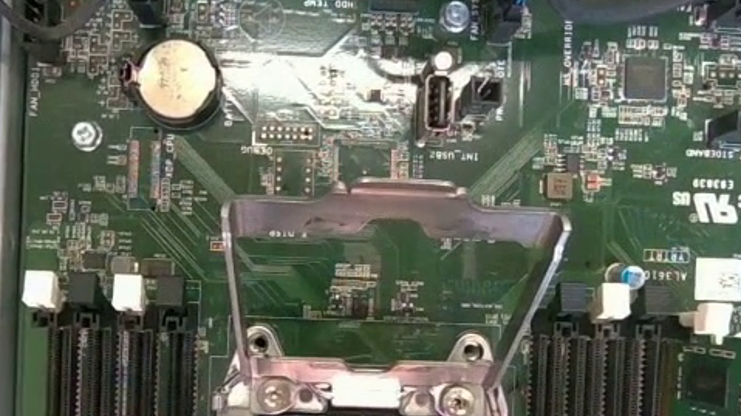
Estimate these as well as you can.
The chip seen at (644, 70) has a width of 1.1 cm.
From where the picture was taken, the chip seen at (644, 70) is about 16.2 cm away.
